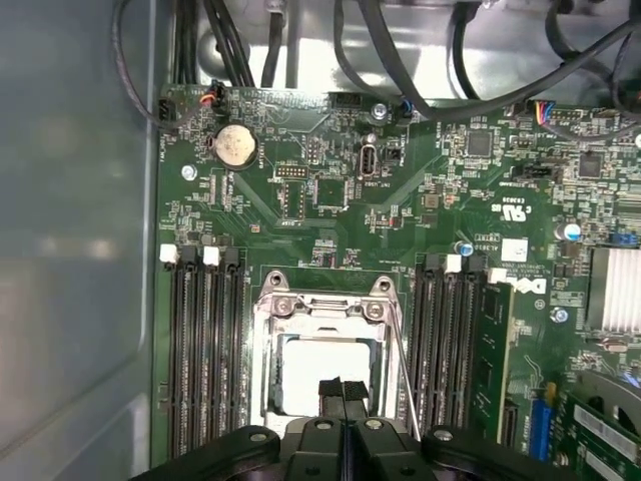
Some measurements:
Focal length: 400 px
> Guess how far the green motherboard at <301, 200> is from the lens.
0.205 metres
> The point at <83, 75> is how far from the camera?
0.143 metres
> How far off is the point at <305, 61> from whoever took this picture?
0.215 metres
> From the camera, how far is the point at <610, 175>?
0.205 metres
> closer one? the point at <430, 72> / the point at <48, 141>
The point at <48, 141>
> Between the green motherboard at <301, 200> and the point at <430, 72>, what's the distance?
0.100 metres
> What's the depth of the point at <340, 184> in this frame?
0.205 metres
> what is distance of the point at <603, 415> to the camera
0.167 metres
